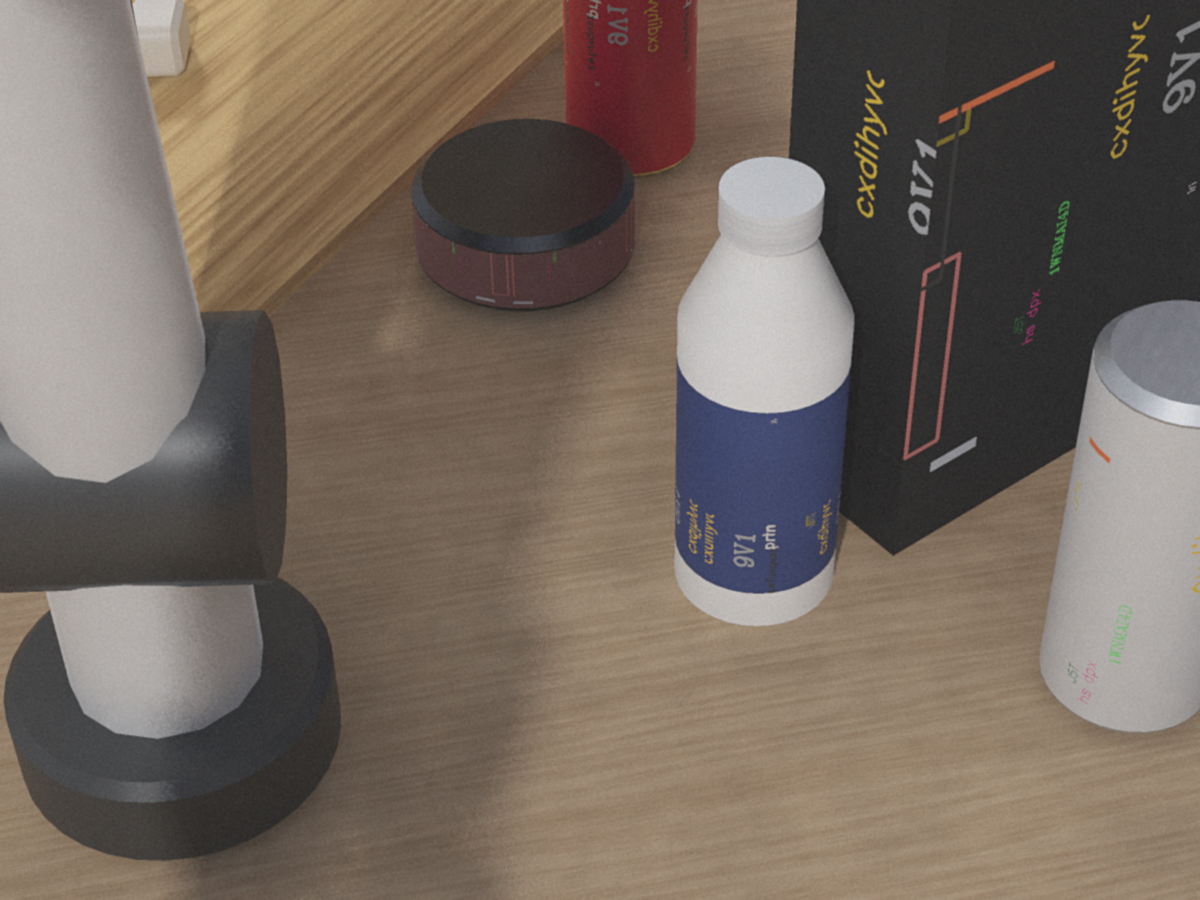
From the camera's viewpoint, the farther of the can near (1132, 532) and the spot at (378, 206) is the spot at (378, 206).
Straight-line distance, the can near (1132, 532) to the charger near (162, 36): 49.2 centimetres.
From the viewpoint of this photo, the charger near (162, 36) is 93.1 centimetres away.
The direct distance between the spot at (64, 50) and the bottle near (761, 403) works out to 25.7 centimetres.
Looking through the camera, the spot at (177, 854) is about 64.9 centimetres away.
